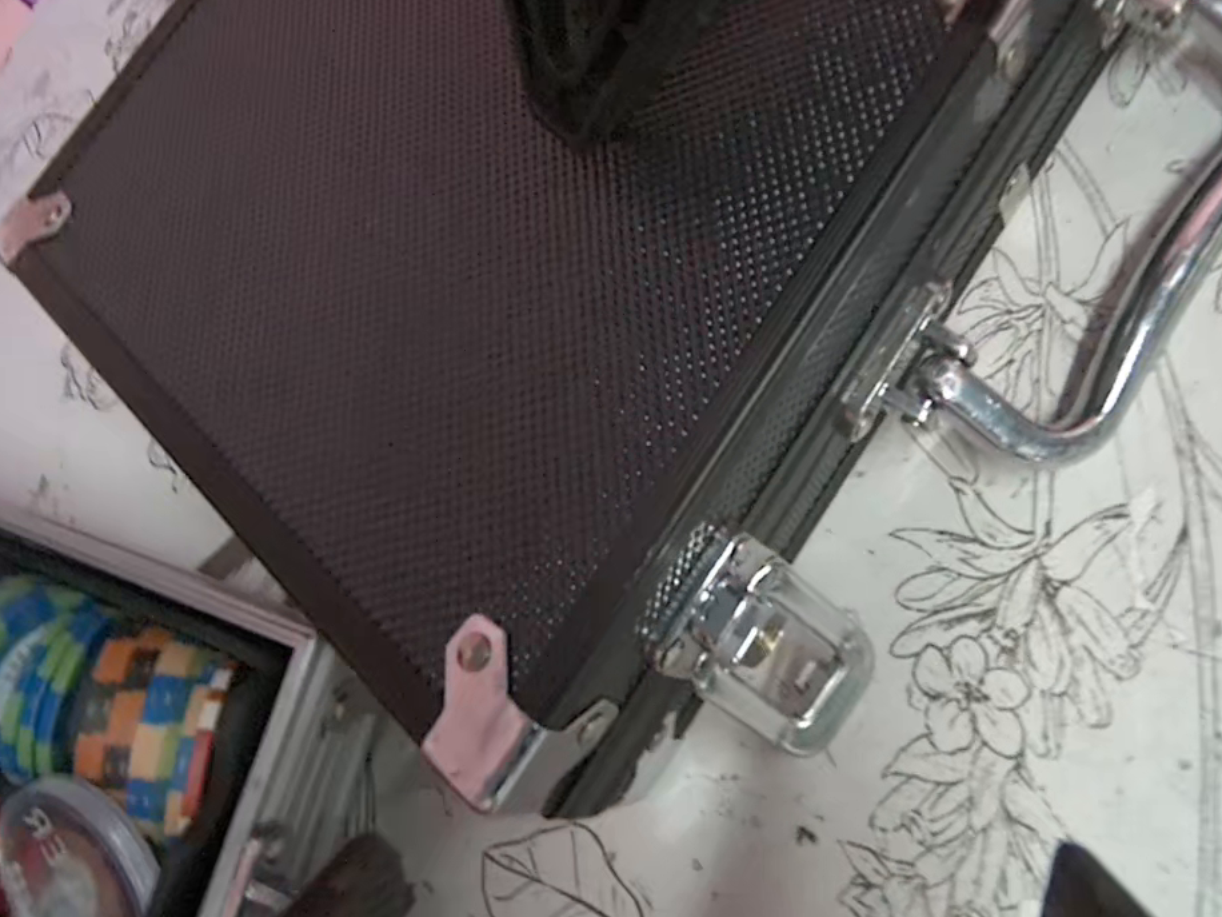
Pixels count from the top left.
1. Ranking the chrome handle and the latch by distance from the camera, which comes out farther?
The chrome handle.
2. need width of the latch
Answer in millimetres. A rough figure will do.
26 mm.
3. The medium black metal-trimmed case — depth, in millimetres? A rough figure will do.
178 mm.
